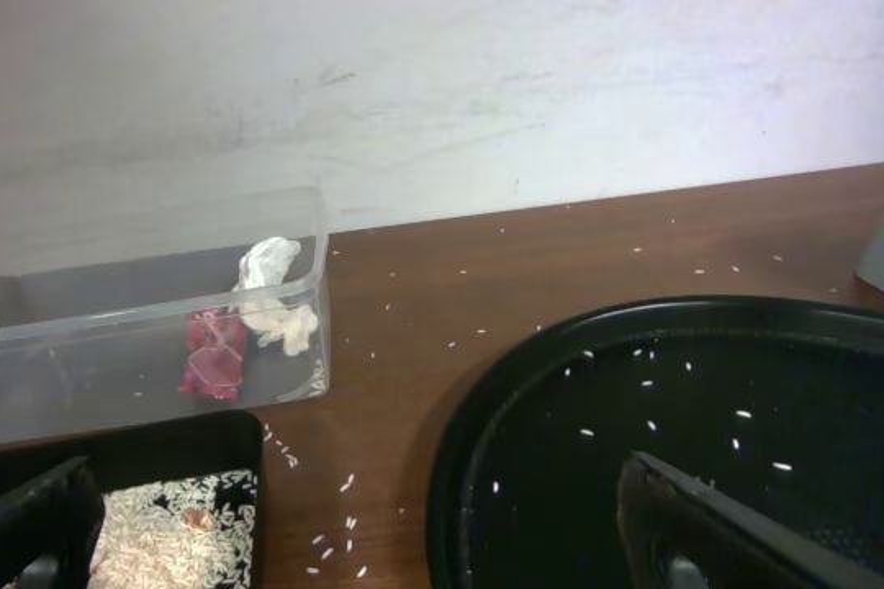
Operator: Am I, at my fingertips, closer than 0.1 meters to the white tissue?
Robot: Nope
